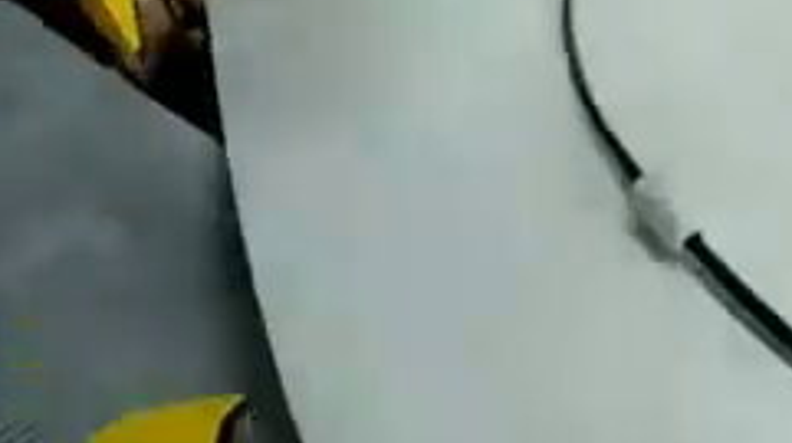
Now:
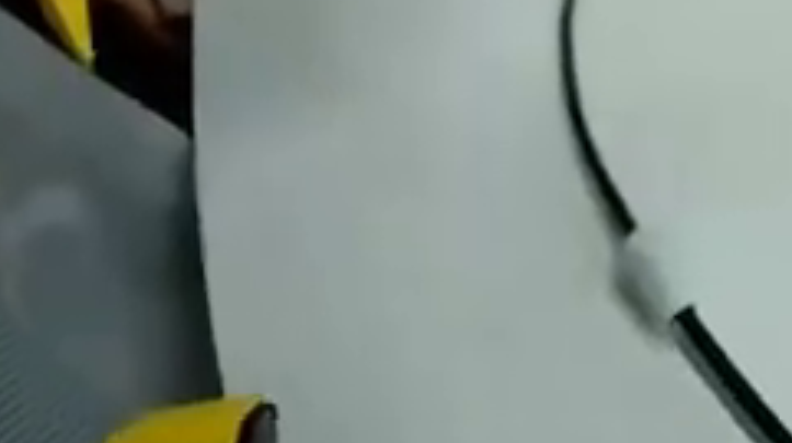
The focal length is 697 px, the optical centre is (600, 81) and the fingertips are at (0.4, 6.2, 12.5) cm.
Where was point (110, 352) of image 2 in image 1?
[157, 338]
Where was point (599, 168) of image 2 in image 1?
[609, 136]
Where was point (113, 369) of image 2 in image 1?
[161, 353]
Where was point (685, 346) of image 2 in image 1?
[696, 268]
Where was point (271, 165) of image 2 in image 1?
[303, 162]
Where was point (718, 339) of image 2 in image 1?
[724, 263]
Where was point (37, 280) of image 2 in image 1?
[84, 277]
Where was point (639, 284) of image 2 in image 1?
[650, 223]
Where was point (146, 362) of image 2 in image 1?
[192, 347]
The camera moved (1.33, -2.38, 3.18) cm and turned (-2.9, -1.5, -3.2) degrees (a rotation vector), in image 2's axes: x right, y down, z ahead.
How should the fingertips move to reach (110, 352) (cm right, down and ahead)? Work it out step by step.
Match in image 1: (157, 338)
Lens distortion: too large to triangulate
Depth ≈ 21.8 cm
Right of the camera ≈ -20.2 cm
Down from the camera ≈ 11.2 cm
Offset = (right, down, depth) − fingertips = (-20.2, 11.2, 21.8) − (0.4, 6.2, 12.5) = (-20.6, 5.0, 9.3) cm
Between the fingers? no
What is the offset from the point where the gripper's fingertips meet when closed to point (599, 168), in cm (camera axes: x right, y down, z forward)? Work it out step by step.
Match in image 1: (609, 136)
Lens distortion: small
Without the rotation = (609, 136) rotated by (2.9, 1.5, 3.2) degrees = (625, 102)
Shift in y = 102 − 168 = -66 px
Pixels from centre = 102 − 81 = 21 px
Depth = (focal length × move down − pixels from centre × move ahead) / shift = (697 × (-2.38) − 21 × 3.18) / (-66) = (-1658.86 − 66.78) / (-66) = -1725.64 / (-66) = 26.1 cm
Right of the camera = (x − centre x) × depth / focal length = (599 − 600) × 26.1 / 697 = 0.0 cm
Down from the camera = (y − centre y) × depth / focal length = (168 − 81) × 26.1 / 697 = 3.3 cm
Offset = (right, down, depth) − fingertips = (0.0, 3.3, 26.1) − (0.4, 6.2, 12.5) = (-0.4, -2.9, 13.6) cm
Between the fingers? no
